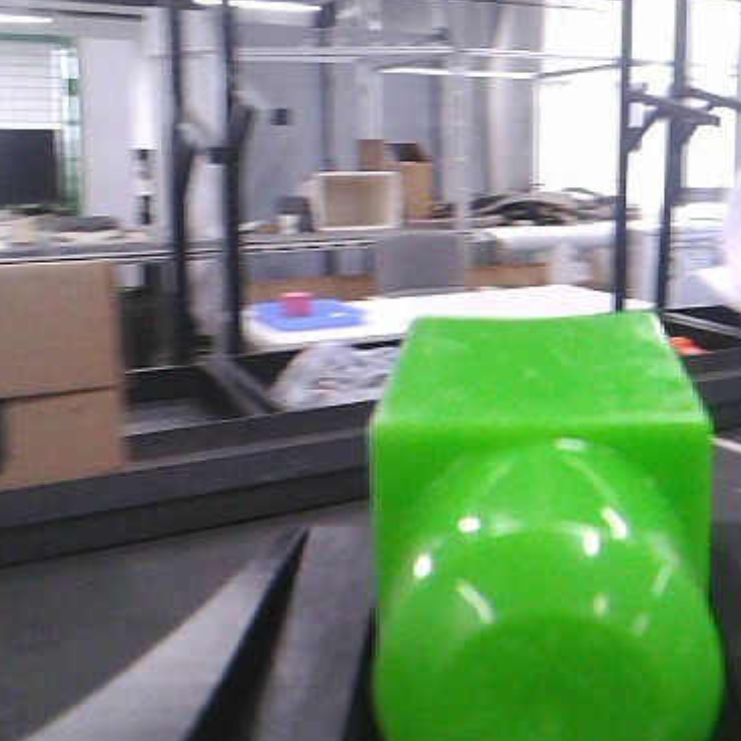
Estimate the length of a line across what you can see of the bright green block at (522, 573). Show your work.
Physical size ~ 3.2 cm
Endpoints: (377, 575), (710, 571)
Size in pixels = sqrt((710 - 377)**2 + (575 - 571)**2) = 333 px
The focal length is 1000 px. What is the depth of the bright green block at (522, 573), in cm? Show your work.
Distance = focal length * physical size / size in pixels = 1000 * 3.2 / 333 = 9.6 cm
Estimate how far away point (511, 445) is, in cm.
9.9
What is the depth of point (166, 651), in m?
0.095
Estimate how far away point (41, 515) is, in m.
1.012
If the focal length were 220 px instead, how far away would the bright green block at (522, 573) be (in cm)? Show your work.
Distance = focal length * physical size / size in pixels = 220 * 3.2 / 333 = 2.1 cm
